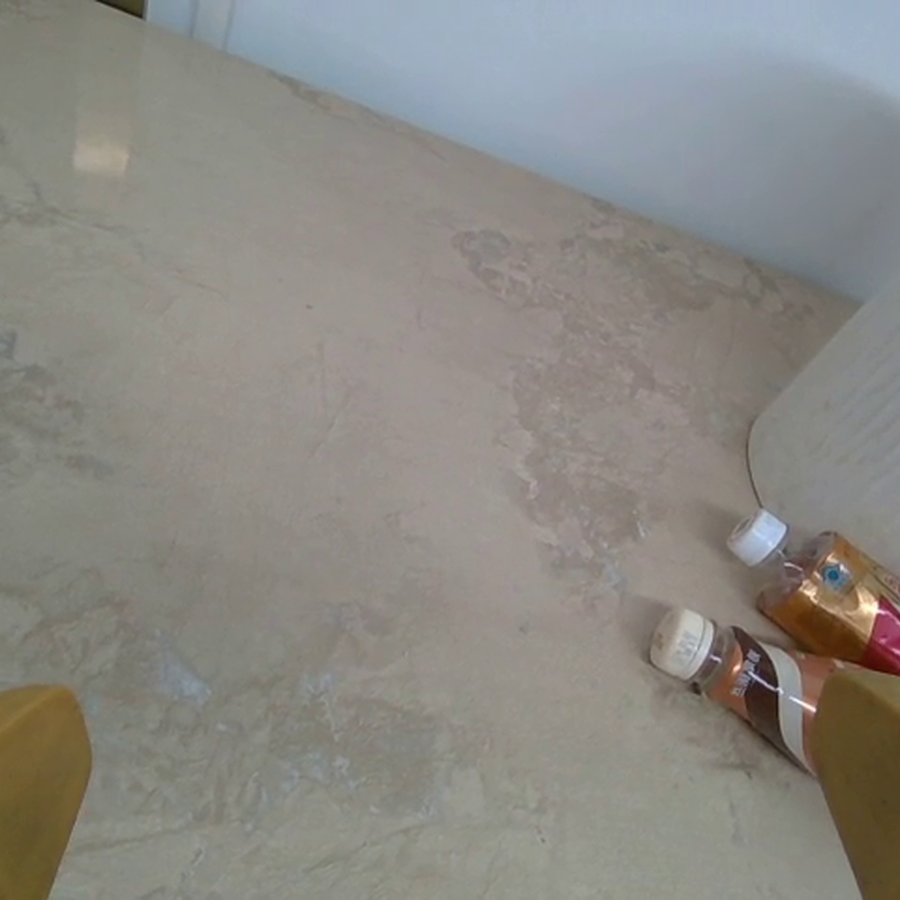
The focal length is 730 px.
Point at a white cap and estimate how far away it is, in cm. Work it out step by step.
Position in the image: (758, 535)
Edge pixels: (738, 556), (776, 517)
Size in pixels = sqrt((776 - 738)^2 + (556 - 517)^2) = 54 px
Real size ≈ 3.0 cm
Depth = focal length * real size / size in pixels = 730 * 3.0 / 54 = 40.6 cm
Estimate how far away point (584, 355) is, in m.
0.503
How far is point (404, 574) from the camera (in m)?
0.341
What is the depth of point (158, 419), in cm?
33.8
